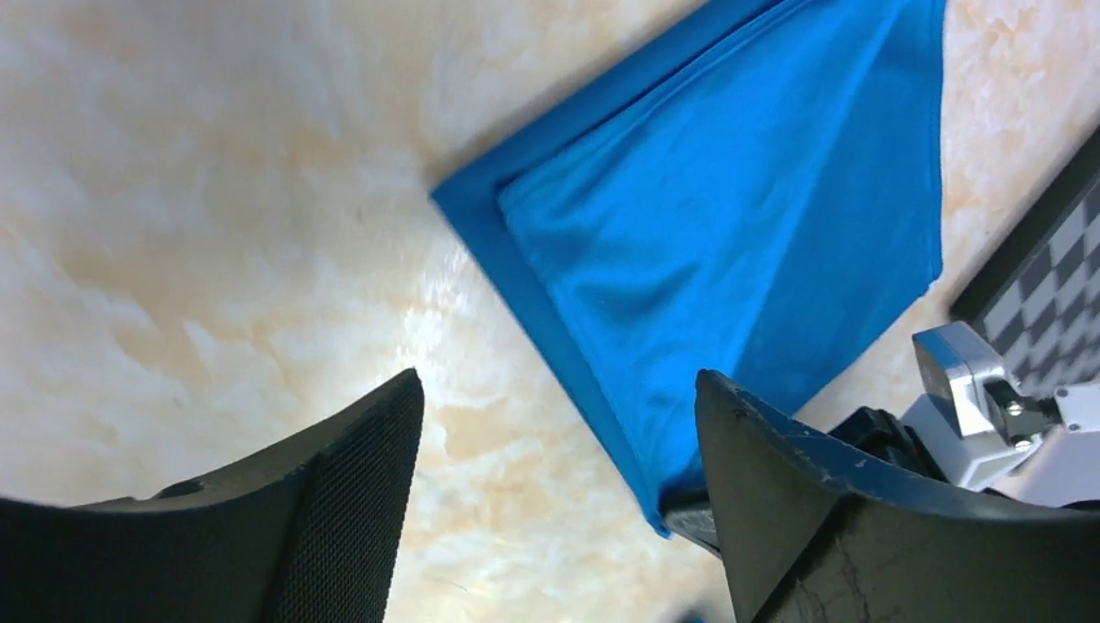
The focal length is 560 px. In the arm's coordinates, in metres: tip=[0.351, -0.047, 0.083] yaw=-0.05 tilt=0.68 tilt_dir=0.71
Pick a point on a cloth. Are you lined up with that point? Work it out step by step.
Cloth: at (697, 221)
Going straight down, the gripper lands at: (462, 296)
Gap right in the picture ≈ 0.103 m
Gap up in the picture ≈ 0.016 m
Picture right, in the arm's axes = (cos(yaw), sin(yaw)) = (cos(-0.05), sin(-0.05)) = (0.999, -0.050)
Picture up, in the arm's axes = (-sin(yaw), cos(yaw)) = (0.050, 0.999)
Move = gap right · picture right + gap up · picture up = 0.103 · (0.999, -0.050) + 0.016 · (0.050, 0.999) = (0.104, 0.011) m
Target = tip + move = (0.351, -0.047) + (0.104, 0.011) = (0.455, -0.036) m
Length of the move = √(0.104² + 0.011²) = 0.105 m
Lined up (within 0.02 m)? 0.105 ≥ 0.02, so no
